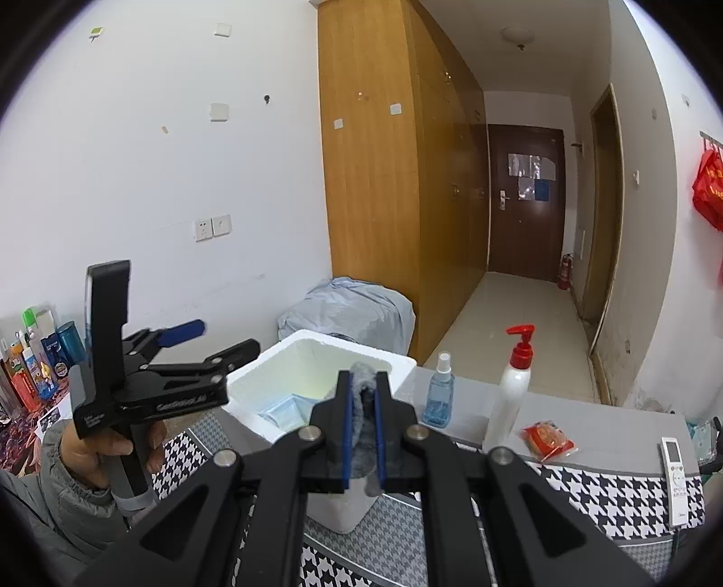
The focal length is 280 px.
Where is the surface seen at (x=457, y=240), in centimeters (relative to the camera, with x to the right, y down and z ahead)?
(74.6, -51.7, 201.3)

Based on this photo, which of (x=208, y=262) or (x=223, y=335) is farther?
(x=223, y=335)

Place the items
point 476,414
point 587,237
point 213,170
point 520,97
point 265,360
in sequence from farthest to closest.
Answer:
1. point 520,97
2. point 587,237
3. point 213,170
4. point 476,414
5. point 265,360

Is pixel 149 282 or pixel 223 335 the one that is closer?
pixel 149 282

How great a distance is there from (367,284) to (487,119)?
3039mm

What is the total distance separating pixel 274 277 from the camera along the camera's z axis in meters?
1.366

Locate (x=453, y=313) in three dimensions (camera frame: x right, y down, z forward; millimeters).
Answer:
(756, 53, 2209)

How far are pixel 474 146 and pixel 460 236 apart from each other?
42.18 inches

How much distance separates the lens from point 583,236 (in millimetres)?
2230

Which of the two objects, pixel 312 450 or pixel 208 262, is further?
pixel 208 262

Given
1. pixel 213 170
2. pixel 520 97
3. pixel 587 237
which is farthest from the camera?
pixel 520 97

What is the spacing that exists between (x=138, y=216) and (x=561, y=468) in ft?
4.341

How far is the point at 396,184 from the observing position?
129.9cm

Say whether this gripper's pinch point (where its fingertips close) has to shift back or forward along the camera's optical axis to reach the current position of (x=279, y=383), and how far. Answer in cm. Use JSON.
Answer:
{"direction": "forward", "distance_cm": 21.5}

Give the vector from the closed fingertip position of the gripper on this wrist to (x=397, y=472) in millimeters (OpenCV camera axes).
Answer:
(9, 8, -65)

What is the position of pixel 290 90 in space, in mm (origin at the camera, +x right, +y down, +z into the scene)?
(-384, -1167, 1120)

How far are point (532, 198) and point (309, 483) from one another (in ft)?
12.482

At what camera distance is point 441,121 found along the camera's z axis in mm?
1402

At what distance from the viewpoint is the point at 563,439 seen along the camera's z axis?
291mm

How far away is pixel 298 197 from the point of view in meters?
1.386

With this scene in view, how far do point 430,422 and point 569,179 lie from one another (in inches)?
143.84

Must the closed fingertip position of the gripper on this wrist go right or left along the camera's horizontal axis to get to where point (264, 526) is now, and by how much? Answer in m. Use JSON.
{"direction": "left", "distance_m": 0.021}

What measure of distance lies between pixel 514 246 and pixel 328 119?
2.916m

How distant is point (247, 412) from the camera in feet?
0.773

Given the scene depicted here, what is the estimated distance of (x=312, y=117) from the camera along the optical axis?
1.305 meters

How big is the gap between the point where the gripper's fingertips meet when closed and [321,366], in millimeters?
255

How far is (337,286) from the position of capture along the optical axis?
165.9cm
